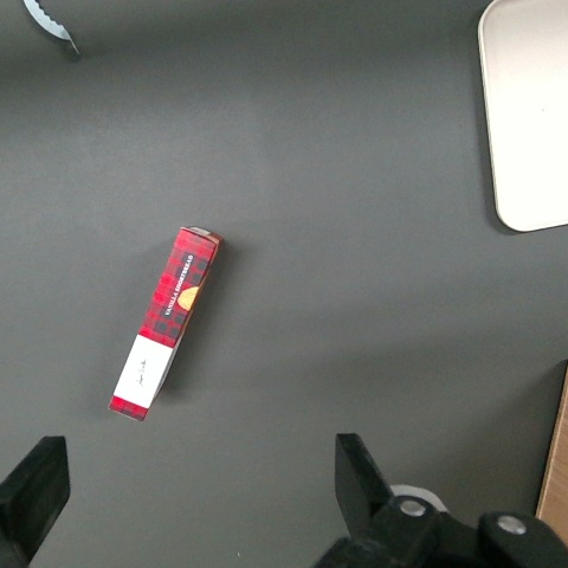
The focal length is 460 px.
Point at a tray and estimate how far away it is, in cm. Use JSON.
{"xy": [547, 120], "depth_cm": 51.8}
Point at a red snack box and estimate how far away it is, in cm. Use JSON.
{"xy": [165, 322], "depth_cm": 47.6}
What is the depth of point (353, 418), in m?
0.587
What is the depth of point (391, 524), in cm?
9.2
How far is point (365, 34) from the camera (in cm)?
50.6
